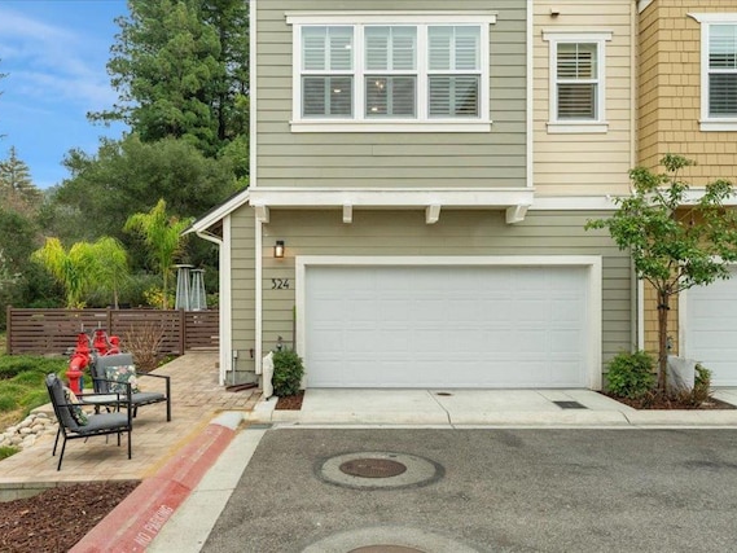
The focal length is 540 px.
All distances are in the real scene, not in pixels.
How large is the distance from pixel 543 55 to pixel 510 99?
122cm

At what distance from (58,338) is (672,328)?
548 inches

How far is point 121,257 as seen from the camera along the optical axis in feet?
50.0

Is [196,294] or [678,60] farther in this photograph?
[196,294]

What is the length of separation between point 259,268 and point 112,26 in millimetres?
25793

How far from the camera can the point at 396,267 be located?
915 centimetres

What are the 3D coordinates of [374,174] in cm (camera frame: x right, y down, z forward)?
(10, -163, 856)

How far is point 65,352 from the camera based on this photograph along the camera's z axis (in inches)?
540

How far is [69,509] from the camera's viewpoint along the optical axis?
4.22 m

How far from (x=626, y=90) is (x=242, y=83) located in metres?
22.2

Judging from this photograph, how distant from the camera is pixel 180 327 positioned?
13785 mm

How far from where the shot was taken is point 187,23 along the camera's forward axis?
2538 cm

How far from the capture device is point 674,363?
8.24 m

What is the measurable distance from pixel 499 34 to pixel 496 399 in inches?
227

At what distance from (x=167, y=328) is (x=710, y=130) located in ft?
40.5

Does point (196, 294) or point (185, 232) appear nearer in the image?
point (185, 232)

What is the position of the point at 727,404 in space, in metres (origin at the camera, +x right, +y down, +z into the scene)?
(5.25, 1.88, 8.02)

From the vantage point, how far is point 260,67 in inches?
338

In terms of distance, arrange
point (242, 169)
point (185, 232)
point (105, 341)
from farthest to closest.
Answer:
point (242, 169)
point (185, 232)
point (105, 341)

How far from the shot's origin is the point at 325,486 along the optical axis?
4.89 metres

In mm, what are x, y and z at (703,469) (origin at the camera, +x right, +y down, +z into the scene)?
(3366, 1939, 5491)

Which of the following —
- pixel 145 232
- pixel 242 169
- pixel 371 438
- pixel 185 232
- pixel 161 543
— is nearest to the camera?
pixel 161 543
